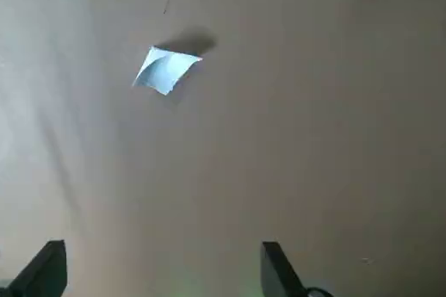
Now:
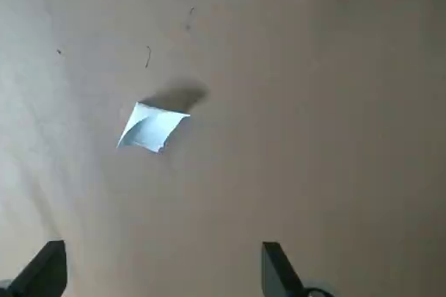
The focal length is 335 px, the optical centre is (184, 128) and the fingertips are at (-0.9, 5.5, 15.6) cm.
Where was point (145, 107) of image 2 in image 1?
[160, 50]
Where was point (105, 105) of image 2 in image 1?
[123, 46]
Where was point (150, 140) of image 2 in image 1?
[161, 82]
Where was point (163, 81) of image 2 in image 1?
[177, 28]
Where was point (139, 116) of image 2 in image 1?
[155, 56]
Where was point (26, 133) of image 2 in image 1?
[44, 70]
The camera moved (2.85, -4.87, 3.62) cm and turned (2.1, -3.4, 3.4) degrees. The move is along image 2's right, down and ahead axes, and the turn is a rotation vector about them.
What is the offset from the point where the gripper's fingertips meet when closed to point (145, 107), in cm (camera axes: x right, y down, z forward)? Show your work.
In image 1: (160, 50)
Lens distortion: small
Corrected for the turn = (160, 50) rotated by (-2.1, 3.4, -3.4) degrees = (176, 64)
Disparity in y = 64 - 107 = -43 px
Pixels from centre = 64 - 128 = -64 px
Depth = (focal length * move down - pixels from centre * move ahead) / disparity = (335 * (-4.87) - (-64) * 3.62) / (-43) = (-1631.45 - (-231.68)) / (-43) = -1399.77 / (-43) = 32.6 cm
Right of the camera = (x - centre x) * depth / focal length = (145 - 184) * 32.6 / 335 = -3.8 cm
Down from the camera = (y - centre y) * depth / focal length = (107 - 128) * 32.6 / 335 = -2.0 cm
From the fingertips = (right, down, depth) - fingertips = (-3.8, -2.0, 32.6) - (-0.9, 5.5, 15.6) = (-2.9, -7.5, 17.0) cm
If I closed now, would that point be between the fingertips? no
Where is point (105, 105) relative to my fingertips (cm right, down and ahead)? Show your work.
In image 1: (123, 46)
Lens distortion: small
Corrected for the turn = (123, 46) rotated by (-2.1, 3.4, -3.4) degrees = (139, 63)
Disparity in y = 63 - 105 = -42 px
Pixels from centre = 63 - 128 = -65 px
Depth = (focal length * move down - pixels from centre * move ahead) / disparity = (335 * (-4.87) - (-65) * 3.62) / (-42) = (-1631.45 - (-235.3)) / (-42) = -1396.15 / (-42) = 33.2 cm
Right of the camera = (x - centre x) * depth / focal length = (105 - 184) * 33.2 / 335 = -7.8 cm
Down from the camera = (y - centre y) * depth / focal length = (105 - 128) * 33.2 / 335 = -2.3 cm
From the fingertips = (right, down, depth) - fingertips = (-7.8, -2.3, 33.2) - (-0.9, 5.5, 15.6) = (-6.9, -7.8, 17.6) cm
If I closed now, would that point be between the fingertips? no
